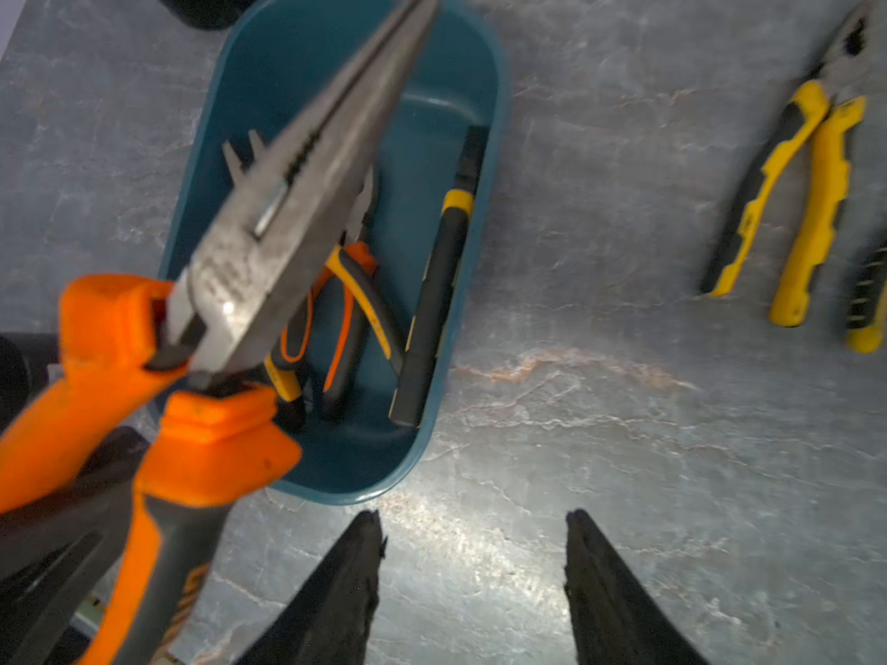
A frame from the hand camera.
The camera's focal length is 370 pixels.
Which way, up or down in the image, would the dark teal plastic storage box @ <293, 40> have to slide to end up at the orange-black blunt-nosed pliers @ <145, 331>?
Down.
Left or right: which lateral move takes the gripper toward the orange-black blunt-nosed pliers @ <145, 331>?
Left.
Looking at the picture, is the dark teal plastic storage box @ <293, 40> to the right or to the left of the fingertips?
Left.
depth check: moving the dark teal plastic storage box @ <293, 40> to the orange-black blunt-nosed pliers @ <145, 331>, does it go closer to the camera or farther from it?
Closer.
